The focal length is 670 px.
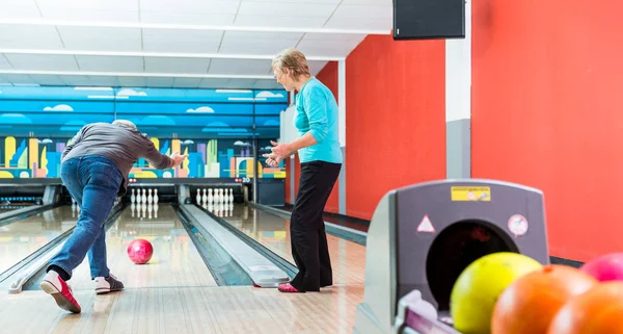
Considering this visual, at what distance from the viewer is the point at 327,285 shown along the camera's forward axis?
3191 mm

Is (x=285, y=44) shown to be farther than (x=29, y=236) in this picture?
Yes

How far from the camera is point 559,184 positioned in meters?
3.96

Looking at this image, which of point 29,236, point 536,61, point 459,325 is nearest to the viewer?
point 459,325

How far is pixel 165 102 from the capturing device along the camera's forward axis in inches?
448

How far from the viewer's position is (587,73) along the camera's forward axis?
364cm

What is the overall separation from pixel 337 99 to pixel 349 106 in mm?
649

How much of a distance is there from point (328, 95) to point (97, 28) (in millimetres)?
4801

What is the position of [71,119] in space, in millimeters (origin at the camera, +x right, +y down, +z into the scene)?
(-3959, -787, 11078)

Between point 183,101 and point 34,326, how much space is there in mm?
9302

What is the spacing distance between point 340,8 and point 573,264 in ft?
11.1

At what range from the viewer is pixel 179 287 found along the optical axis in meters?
3.27

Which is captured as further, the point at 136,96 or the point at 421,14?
the point at 136,96

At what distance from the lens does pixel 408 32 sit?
4648 mm

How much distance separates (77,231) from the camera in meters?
2.62

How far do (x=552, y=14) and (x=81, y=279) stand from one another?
10.2 ft

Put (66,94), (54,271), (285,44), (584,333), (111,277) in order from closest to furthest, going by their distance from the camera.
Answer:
(584,333) → (54,271) → (111,277) → (285,44) → (66,94)

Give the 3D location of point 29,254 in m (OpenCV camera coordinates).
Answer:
(-2.00, 0.62, 4.77)

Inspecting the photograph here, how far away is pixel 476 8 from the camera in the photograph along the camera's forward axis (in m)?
5.01

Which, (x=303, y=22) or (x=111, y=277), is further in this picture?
(x=303, y=22)

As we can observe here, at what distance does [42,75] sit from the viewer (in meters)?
10.2

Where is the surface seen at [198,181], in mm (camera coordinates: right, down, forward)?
(-1908, 246, 11391)

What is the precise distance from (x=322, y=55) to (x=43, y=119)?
5063mm
